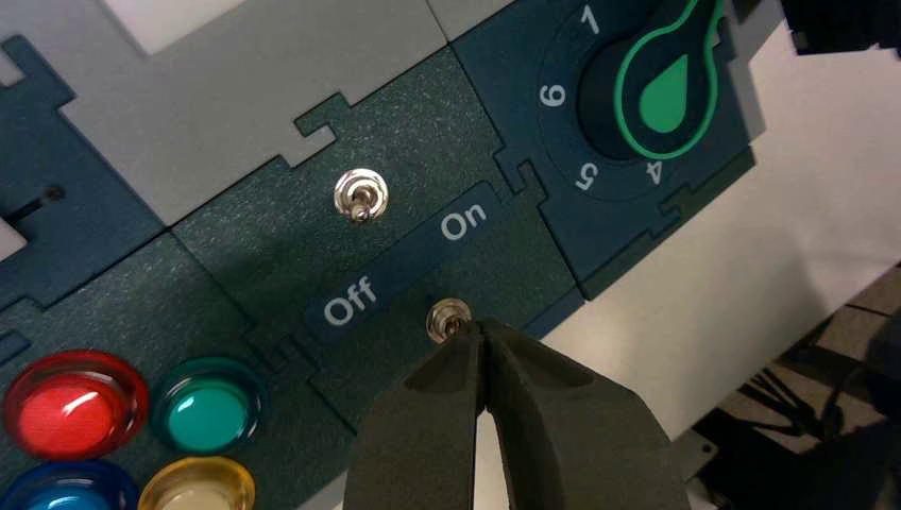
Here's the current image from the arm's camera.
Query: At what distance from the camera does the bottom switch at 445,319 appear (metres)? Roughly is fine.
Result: approx. 0.16m
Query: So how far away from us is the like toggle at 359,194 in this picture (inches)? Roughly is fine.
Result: approx. 6in
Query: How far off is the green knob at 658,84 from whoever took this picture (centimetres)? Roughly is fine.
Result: approx. 15cm
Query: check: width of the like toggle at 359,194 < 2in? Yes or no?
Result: yes
